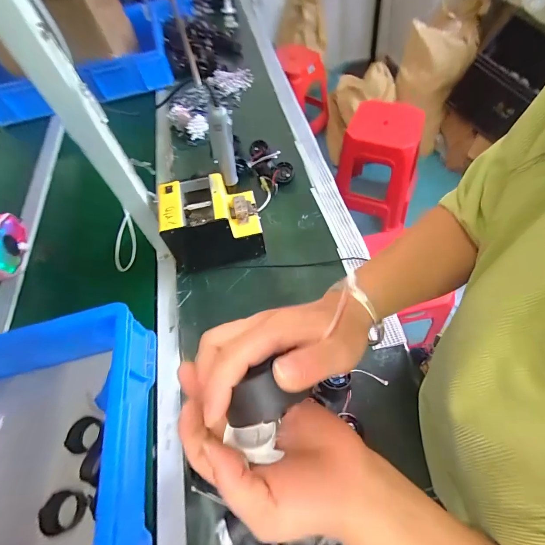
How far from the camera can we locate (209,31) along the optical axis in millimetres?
1227

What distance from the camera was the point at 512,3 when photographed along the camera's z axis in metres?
1.39

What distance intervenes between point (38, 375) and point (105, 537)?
0.35m

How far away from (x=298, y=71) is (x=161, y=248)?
1561 millimetres

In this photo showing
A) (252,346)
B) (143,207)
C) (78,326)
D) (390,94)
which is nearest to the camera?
(252,346)

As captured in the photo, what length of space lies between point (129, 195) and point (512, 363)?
0.62m

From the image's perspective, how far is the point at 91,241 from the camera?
37.61 inches

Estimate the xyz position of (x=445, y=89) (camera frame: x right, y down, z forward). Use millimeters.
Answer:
(973, -1032, 1661)

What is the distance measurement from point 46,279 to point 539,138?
1.09 metres

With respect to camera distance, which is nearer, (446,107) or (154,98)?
(154,98)

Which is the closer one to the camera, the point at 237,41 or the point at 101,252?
the point at 101,252

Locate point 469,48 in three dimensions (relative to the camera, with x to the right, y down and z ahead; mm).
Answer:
(1095, -1246, 1617)

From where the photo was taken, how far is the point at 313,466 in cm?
19.7

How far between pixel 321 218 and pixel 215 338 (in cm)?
56.6

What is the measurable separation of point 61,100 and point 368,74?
182.0 centimetres

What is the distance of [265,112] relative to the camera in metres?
1.03

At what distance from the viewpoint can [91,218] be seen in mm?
921

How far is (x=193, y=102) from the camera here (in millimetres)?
982

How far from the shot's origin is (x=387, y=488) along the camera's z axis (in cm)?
20.3

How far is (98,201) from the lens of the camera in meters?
0.90

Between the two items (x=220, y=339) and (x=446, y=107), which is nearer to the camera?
(x=220, y=339)

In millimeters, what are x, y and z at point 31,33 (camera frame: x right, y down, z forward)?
(-284, -285, 388)

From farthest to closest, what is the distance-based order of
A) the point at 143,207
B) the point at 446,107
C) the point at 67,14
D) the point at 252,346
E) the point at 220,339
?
the point at 446,107 → the point at 67,14 → the point at 143,207 → the point at 220,339 → the point at 252,346
